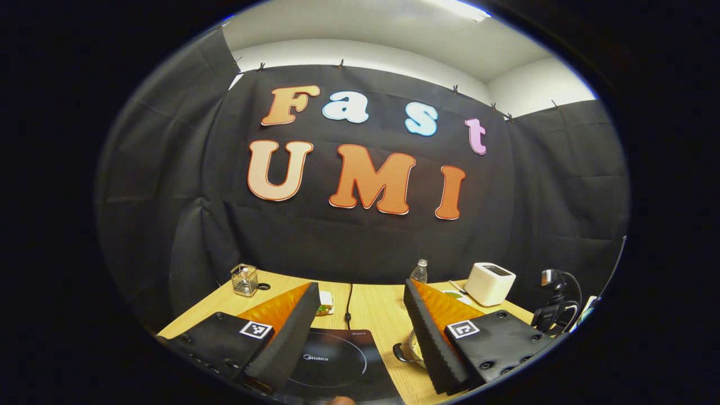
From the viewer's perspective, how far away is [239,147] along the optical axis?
71.4 cm

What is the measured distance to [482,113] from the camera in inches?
32.24

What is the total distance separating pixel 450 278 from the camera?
2.854ft

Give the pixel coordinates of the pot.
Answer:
(414, 347)

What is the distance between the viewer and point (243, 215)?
2.424ft

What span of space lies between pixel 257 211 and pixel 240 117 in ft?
1.91

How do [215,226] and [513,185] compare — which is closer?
[215,226]

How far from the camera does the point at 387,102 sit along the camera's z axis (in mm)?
778

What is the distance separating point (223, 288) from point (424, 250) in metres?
0.92

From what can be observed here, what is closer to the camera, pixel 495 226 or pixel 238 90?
pixel 238 90

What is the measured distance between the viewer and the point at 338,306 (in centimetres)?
54.3

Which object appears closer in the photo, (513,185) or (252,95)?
(252,95)

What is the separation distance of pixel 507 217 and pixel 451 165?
596 mm

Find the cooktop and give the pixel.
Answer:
[337, 360]

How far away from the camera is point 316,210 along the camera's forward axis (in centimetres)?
77.9

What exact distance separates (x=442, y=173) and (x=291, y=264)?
0.90 metres

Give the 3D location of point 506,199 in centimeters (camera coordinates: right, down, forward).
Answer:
(95.3, -2.5, 87.5)

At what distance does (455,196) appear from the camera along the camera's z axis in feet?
2.71

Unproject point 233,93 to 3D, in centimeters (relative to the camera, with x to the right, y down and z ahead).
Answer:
(-73.4, -73.0, 65.1)
